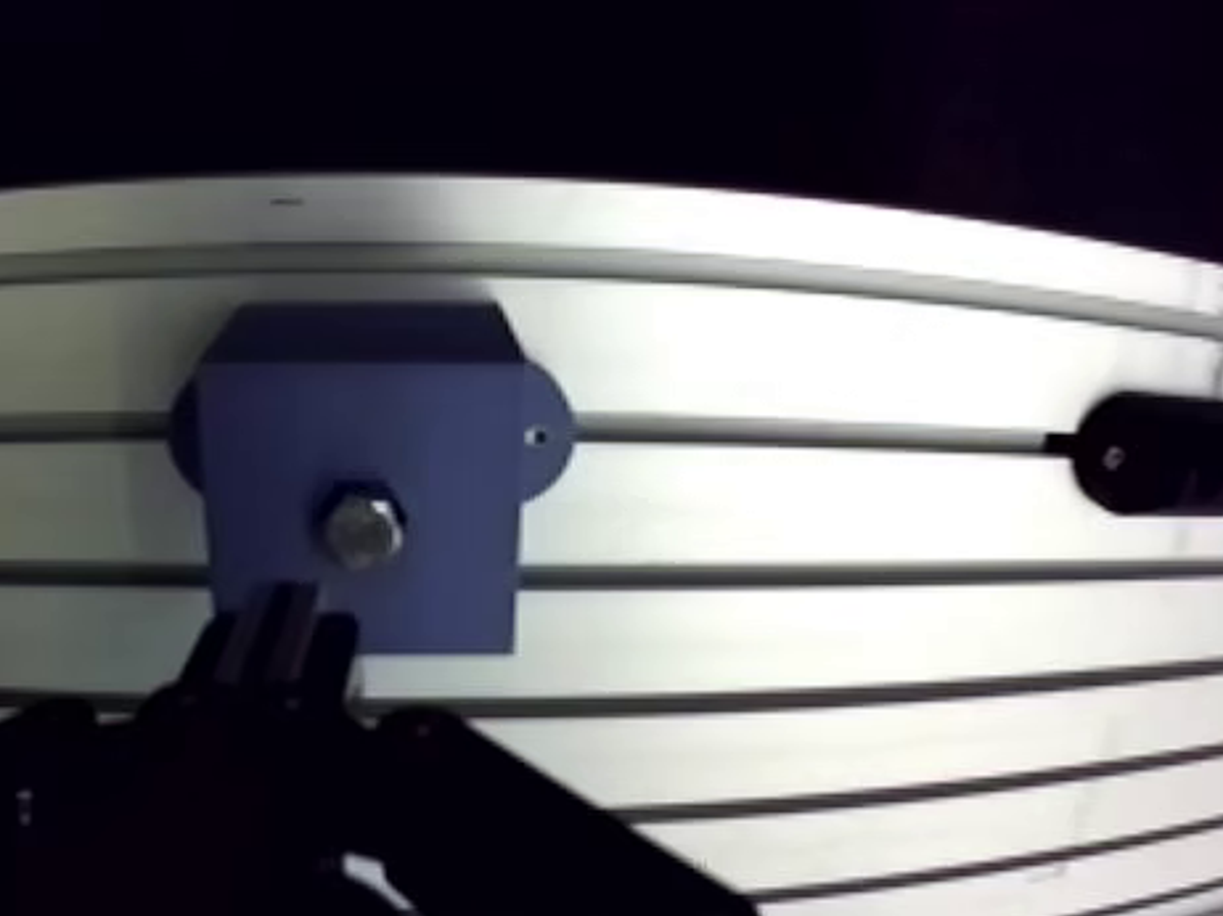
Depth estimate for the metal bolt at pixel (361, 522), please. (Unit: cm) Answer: ~22.8 centimeters
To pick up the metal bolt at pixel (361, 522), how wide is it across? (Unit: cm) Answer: ~1.8 centimeters
